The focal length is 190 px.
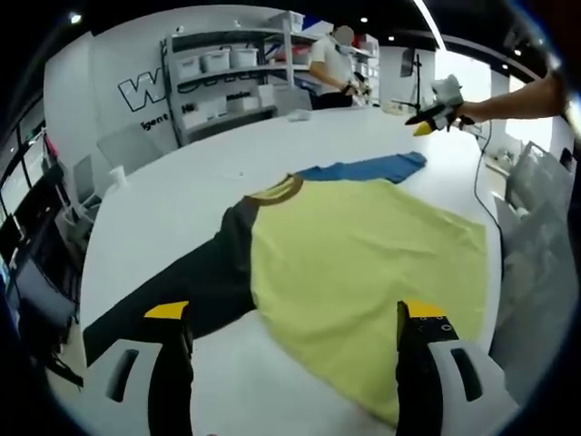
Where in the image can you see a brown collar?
[277,189]

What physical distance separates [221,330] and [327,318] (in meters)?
0.12

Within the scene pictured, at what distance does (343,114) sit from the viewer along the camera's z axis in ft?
3.59

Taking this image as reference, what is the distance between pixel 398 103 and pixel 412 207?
184.6cm

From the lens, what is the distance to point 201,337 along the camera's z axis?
16.4 centimetres

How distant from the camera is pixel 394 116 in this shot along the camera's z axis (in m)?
1.17

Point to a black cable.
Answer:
(477, 188)

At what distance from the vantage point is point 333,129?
0.77 meters

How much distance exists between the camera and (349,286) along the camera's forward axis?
0.677ft

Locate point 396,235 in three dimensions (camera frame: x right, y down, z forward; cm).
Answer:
(15.4, 2.7, 26.1)

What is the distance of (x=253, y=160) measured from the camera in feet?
1.74

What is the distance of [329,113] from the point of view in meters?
1.17

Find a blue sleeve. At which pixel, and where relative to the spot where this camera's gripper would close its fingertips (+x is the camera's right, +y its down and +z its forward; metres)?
(372, 168), offset (0.198, -0.173, 0.317)

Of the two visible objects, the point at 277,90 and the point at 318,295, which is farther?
the point at 277,90

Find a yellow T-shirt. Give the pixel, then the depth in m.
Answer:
[363,263], 0.230 m

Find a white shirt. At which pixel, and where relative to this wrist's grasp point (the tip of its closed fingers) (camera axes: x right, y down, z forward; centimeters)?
(331,59), offset (30.5, -131.5, 101.0)

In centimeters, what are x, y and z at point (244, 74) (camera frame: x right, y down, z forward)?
(-73.0, -211.3, 221.3)

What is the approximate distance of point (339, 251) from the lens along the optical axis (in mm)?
250

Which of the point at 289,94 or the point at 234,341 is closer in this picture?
the point at 234,341

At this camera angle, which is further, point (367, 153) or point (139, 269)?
point (367, 153)

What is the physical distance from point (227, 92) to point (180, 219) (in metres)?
2.67

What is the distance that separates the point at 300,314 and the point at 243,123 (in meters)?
2.86

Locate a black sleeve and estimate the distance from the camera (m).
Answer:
(195, 282), 0.219 m
